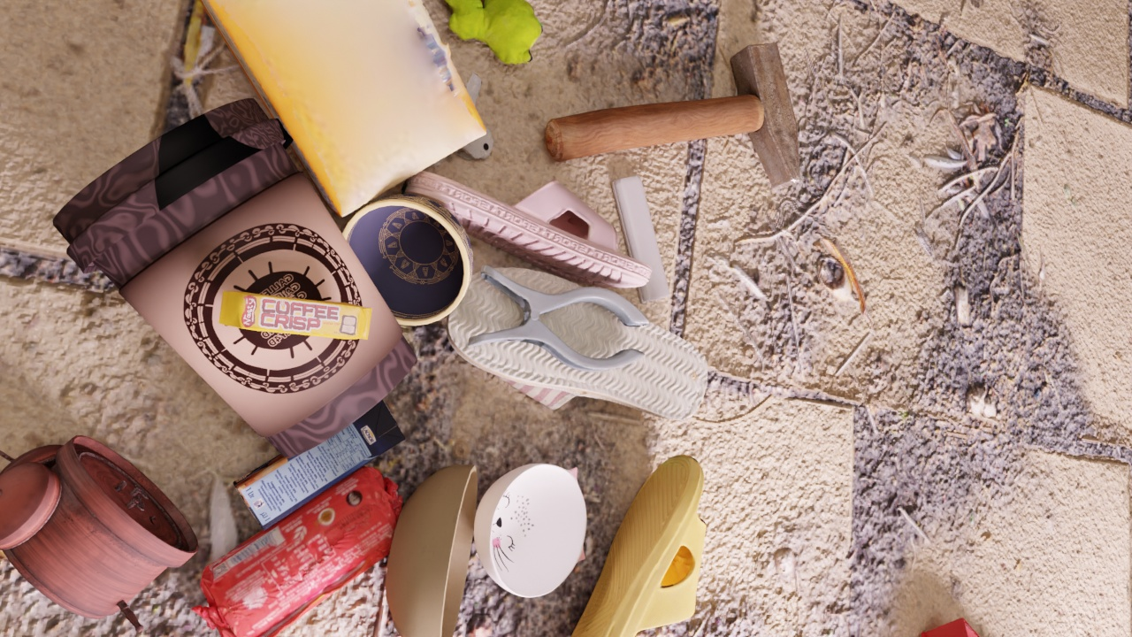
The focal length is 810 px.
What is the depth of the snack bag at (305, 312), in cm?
54.4
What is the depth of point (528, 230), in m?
0.714
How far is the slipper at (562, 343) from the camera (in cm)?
77.1
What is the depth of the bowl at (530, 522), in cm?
72.0
